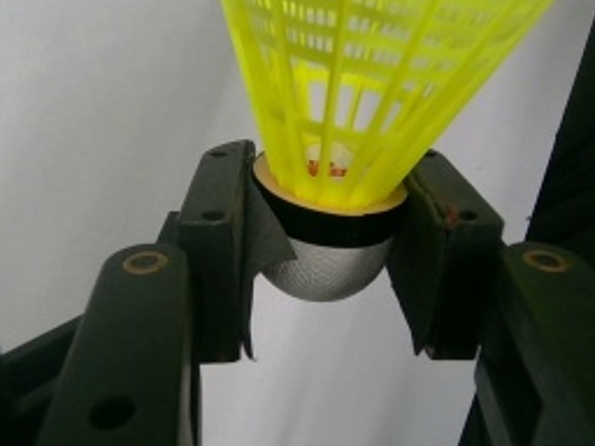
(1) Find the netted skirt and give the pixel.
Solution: (x=382, y=42)
